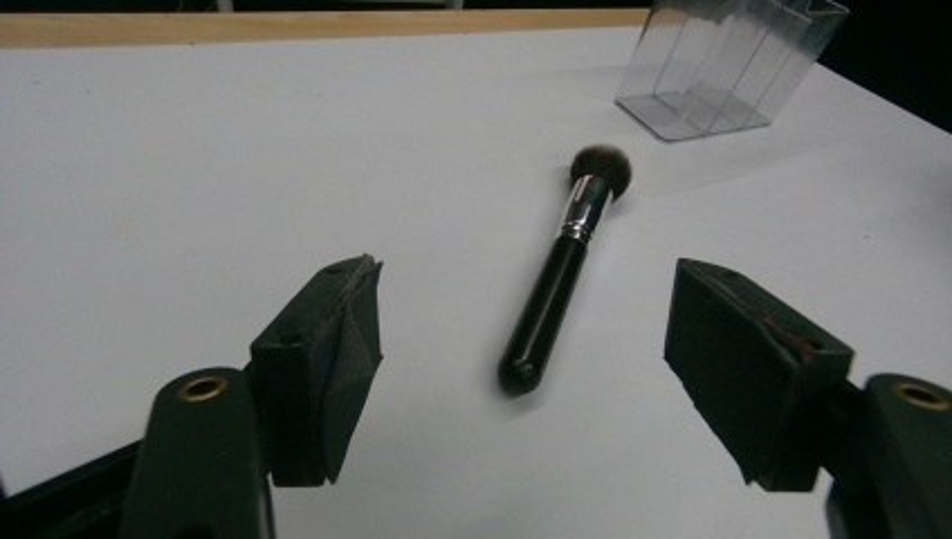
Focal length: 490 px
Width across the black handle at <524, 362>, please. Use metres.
0.016 metres
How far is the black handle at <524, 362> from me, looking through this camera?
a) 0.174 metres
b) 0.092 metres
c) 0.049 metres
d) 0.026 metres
a) 0.174 metres
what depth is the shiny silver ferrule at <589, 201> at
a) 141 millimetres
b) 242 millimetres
b) 242 millimetres
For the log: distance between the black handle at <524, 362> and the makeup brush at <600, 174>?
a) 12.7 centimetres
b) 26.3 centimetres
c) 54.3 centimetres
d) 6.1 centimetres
a) 12.7 centimetres
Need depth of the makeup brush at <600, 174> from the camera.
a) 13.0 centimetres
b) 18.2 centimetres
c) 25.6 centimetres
c) 25.6 centimetres
